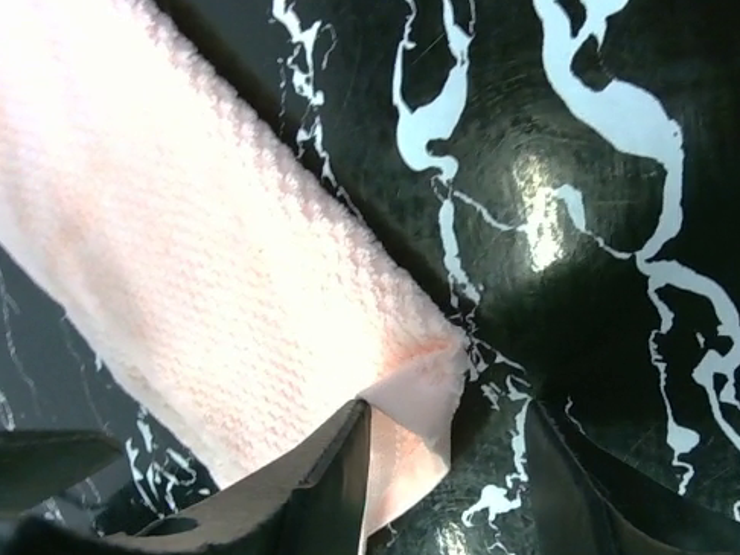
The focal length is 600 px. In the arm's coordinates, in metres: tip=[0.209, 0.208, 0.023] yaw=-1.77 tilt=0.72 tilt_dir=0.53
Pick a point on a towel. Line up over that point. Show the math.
Towel: at (232, 295)
Spot straight below the gripper: (459, 406)
Gap right in the picture ~ -0.077 m
Gap up in the picture ~ 0.020 m
Picture right, in the arm's axes = (cos(yaw), sin(yaw)) = (cos(-1.77), sin(-1.77)) = (-0.198, -0.980)
Picture up, in the arm's axes = (-sin(yaw), cos(yaw)) = (0.980, -0.198)
Move = gap right * picture right + gap up * picture up = -0.077 * (-0.198, -0.980) + 0.020 * (0.980, -0.198) = (0.035, 0.071) m
Target = tip + move = (0.209, 0.208) + (0.035, 0.071) = (0.244, 0.279) m
Distance to move = sqrt(0.035**2 + 0.071**2) = 0.079 m
Lined up before moving (within 0.02 m)? 0.079 >= 0.02, so no
